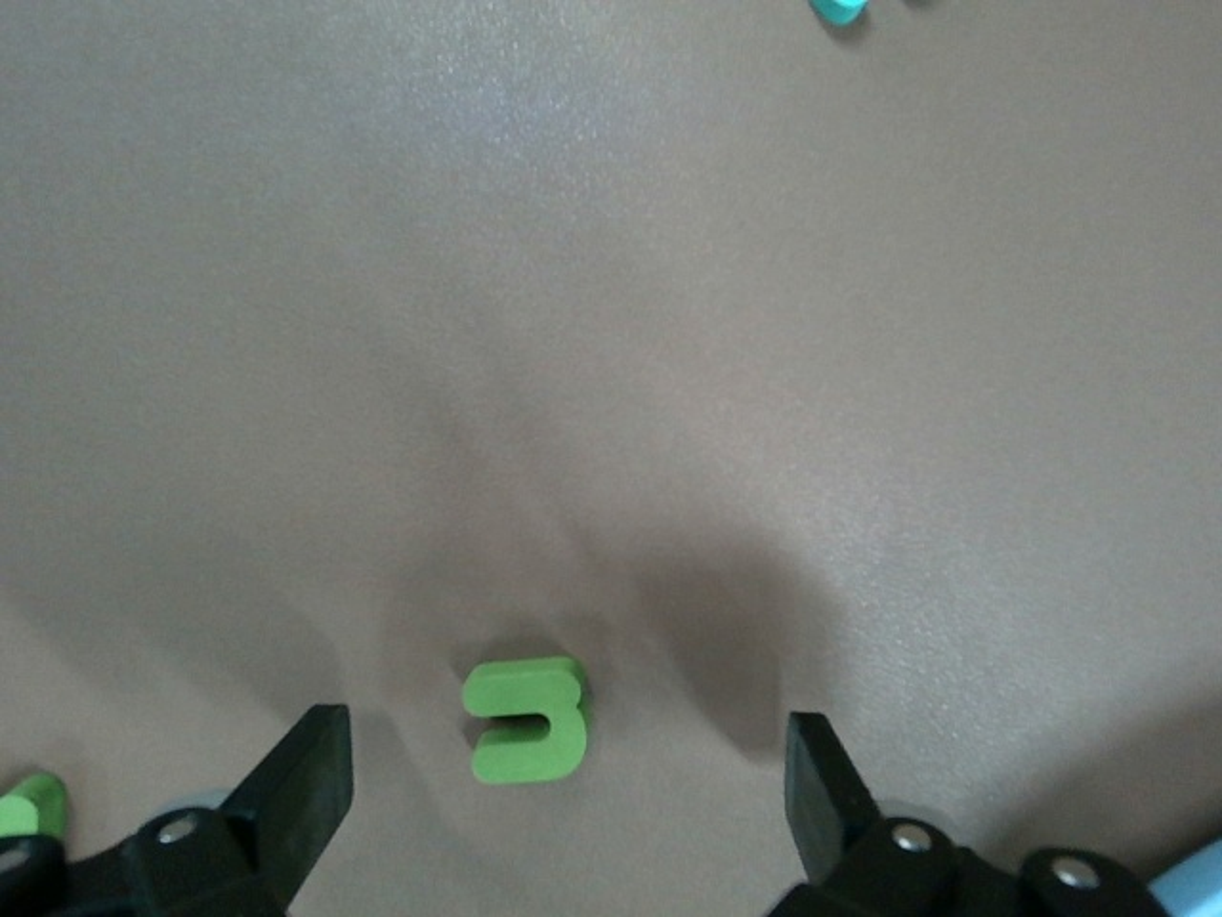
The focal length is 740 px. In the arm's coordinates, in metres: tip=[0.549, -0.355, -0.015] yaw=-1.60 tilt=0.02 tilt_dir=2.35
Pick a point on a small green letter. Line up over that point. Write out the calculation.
Small green letter: pixel (537, 749)
Where the gripper would land: (570, 746)
Offset right in the image ~ -0.005 m
Offset up in the image ~ 0.007 m
Image right, in the arm's axes = (cos(yaw), sin(yaw)) = (cos(-1.60), sin(-1.60)) = (-0.029, -1.000)
Image up, in the arm's axes = (-sin(yaw), cos(yaw)) = (1.000, -0.029)
Move = offset right * image right + offset up * image up = -0.005 * (-0.029, -1.000) + 0.007 * (1.000, -0.029) = (0.007, 0.005) m
New position = tip + move = (0.549, -0.355) + (0.007, 0.005) = (0.556, -0.350) m
Length of the move = sqrt(0.007**2 + 0.005**2) = 0.009 m
Lined up before the move (within 0.02 m)? 0.009 < 0.02, so yes
